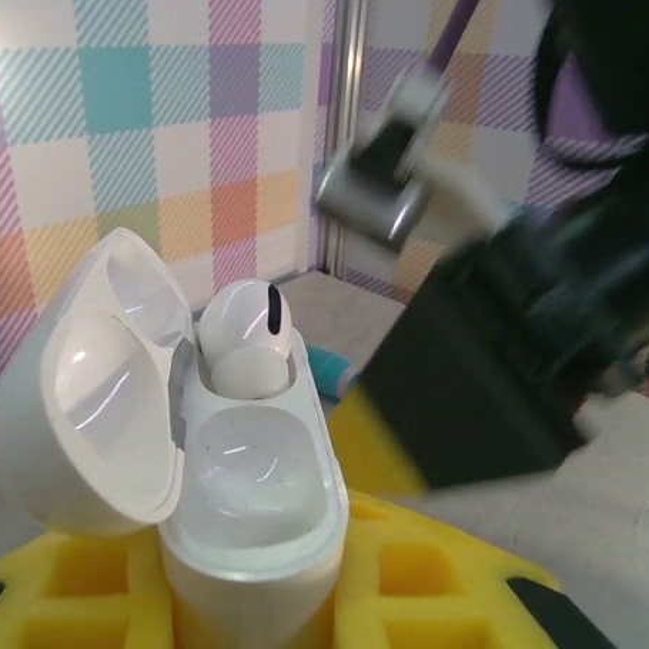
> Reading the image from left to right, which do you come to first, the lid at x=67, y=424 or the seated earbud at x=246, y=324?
the lid
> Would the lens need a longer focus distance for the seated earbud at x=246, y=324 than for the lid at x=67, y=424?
yes
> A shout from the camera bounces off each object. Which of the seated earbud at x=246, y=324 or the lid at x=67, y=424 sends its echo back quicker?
the lid
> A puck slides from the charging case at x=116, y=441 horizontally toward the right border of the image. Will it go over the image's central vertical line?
yes
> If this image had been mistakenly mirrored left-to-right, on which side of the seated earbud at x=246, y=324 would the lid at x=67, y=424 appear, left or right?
right
